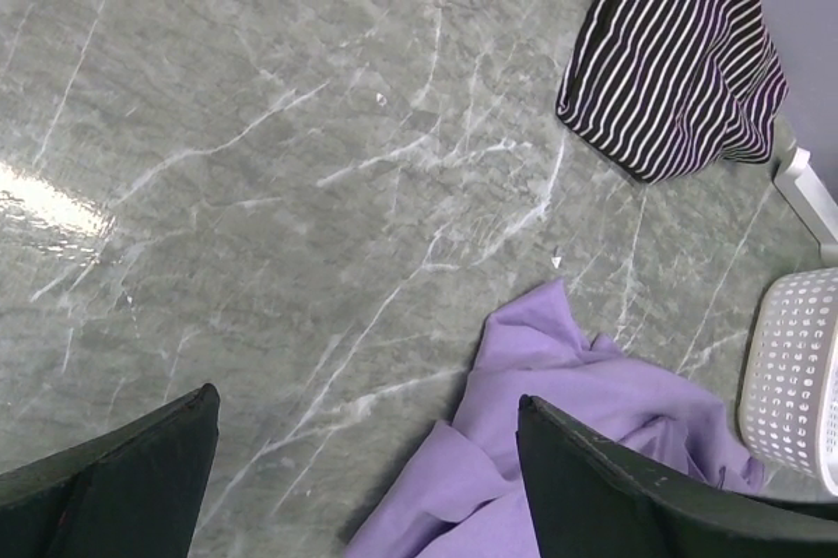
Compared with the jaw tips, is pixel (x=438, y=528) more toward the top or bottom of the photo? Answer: bottom
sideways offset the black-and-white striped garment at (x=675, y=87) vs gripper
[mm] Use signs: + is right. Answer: +226
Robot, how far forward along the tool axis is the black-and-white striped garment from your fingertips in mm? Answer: 344
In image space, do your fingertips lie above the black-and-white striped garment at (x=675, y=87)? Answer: no
